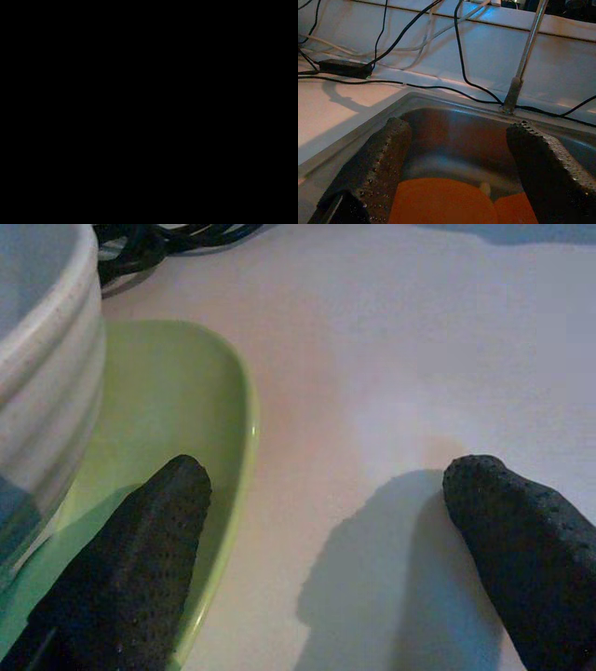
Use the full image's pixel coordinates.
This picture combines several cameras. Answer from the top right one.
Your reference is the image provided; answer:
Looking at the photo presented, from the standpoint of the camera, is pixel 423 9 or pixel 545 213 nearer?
pixel 545 213

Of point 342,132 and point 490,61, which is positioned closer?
point 342,132

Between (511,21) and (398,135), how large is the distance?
0.440 m

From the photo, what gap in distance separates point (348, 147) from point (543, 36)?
460mm

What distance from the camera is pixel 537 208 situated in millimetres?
74

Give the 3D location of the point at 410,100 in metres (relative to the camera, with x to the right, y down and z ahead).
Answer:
(-0.088, -0.023, 0.454)

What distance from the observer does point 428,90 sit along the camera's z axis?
0.527 metres

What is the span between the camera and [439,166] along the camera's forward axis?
47.7cm

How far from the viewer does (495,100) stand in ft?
1.662

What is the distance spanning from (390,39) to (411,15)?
0.088 metres

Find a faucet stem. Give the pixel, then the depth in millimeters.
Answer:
(521, 70), 432 millimeters

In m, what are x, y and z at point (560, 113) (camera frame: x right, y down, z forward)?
(0.303, 0.010, 0.492)

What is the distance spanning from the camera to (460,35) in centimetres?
46.6

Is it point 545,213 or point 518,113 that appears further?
point 518,113

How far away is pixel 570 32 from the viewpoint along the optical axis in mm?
409

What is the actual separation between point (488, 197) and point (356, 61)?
20.51 inches

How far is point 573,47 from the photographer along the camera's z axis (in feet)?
1.407

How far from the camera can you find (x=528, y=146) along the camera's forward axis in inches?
3.31
